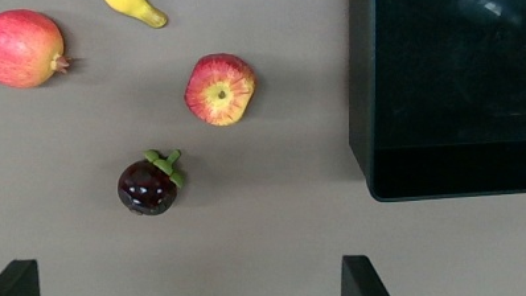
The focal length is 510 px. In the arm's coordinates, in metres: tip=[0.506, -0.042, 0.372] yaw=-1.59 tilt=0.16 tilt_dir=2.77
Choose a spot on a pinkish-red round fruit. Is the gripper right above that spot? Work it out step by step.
Pinkish-red round fruit: at (20, 42)
Where the gripper would land: (234, 55)
Error right in the picture ≈ -0.197 m
Error up in the picture ≈ 0.021 m
Picture right, in the arm's axes = (cos(yaw), sin(yaw)) = (cos(-1.59), sin(-1.59)) = (-0.019, -1.000)
Picture up, in the arm's axes = (-sin(yaw), cos(yaw)) = (1.000, -0.019)
Move = error right × picture right + error up × picture up = -0.197 × (-0.019, -1.000) + 0.021 × (1.000, -0.019) = (0.025, 0.197) m
Target = tip + move = (0.506, -0.042) + (0.025, 0.197) = (0.531, 0.155) m
Distance to move = √(0.025² + 0.197²) = 0.199 m
Lined up (within 0.02 m)? 0.199 ≥ 0.02, so no
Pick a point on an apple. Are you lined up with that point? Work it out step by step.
Apple: at (220, 86)
Where the gripper would land: (234, 55)
Error right in the picture ≈ -0.014 m
Error up in the picture ≈ -0.023 m
Picture right, in the arm's axes = (cos(yaw), sin(yaw)) = (cos(-1.59), sin(-1.59)) = (-0.019, -1.000)
Picture up, in the arm's axes = (-sin(yaw), cos(yaw)) = (1.000, -0.019)
Move = error right × picture right + error up × picture up = -0.014 × (-0.019, -1.000) + (-0.023) × (1.000, -0.019) = (-0.023, 0.014) m
Target = tip + move = (0.506, -0.042) + (-0.023, 0.014) = (0.483, -0.028) m
Distance to move = √((-0.023)² + 0.014²) = 0.027 m
Lined up (within 0.02 m)? 0.027 ≥ 0.02, so no
